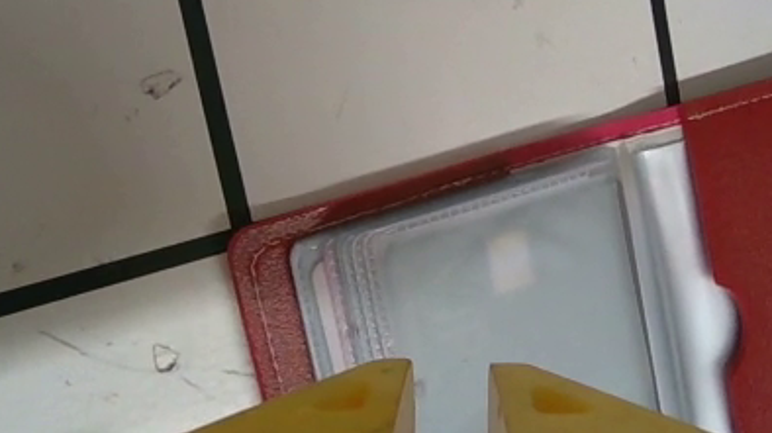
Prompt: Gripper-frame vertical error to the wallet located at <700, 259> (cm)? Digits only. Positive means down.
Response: +3.4

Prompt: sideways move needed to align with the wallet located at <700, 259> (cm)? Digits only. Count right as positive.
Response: +5.6

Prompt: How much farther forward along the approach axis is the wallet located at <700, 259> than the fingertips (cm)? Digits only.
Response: 7.3

